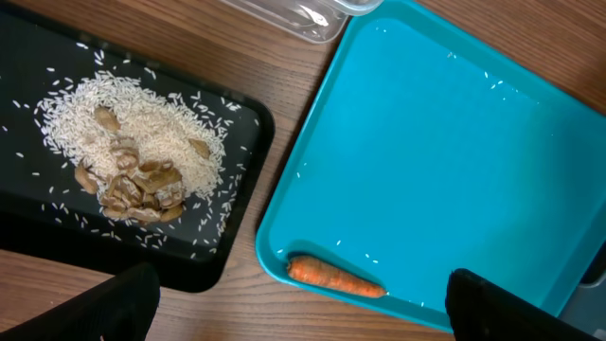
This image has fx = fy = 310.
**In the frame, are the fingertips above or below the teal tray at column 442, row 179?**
below

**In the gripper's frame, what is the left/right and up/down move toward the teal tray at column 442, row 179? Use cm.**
15.5 centimeters right / 8.6 centimeters down

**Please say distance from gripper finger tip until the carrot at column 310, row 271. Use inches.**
around 9.1 inches

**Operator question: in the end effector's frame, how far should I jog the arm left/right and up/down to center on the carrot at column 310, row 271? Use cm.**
0.7 centimeters right / 15.9 centimeters down

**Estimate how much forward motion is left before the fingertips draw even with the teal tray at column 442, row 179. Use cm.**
around 23.2 centimeters

